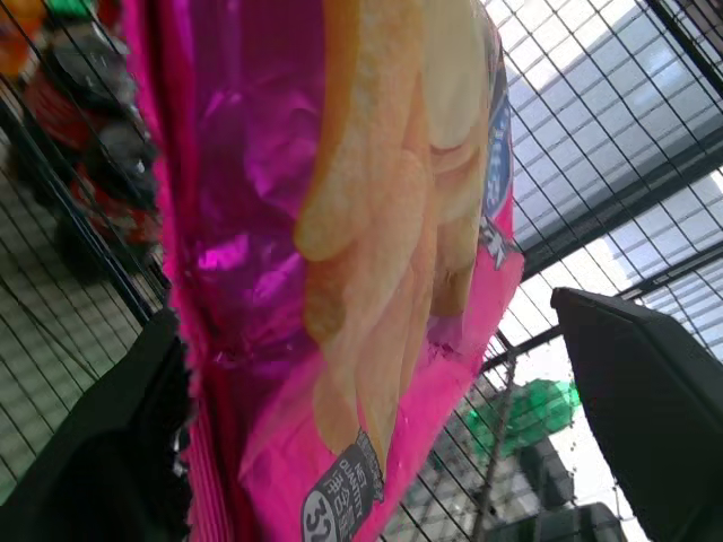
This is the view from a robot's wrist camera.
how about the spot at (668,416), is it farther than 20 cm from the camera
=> no
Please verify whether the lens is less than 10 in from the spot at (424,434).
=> yes
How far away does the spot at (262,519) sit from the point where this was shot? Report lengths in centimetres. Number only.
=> 6.0
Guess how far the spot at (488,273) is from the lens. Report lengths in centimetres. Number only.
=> 14.6
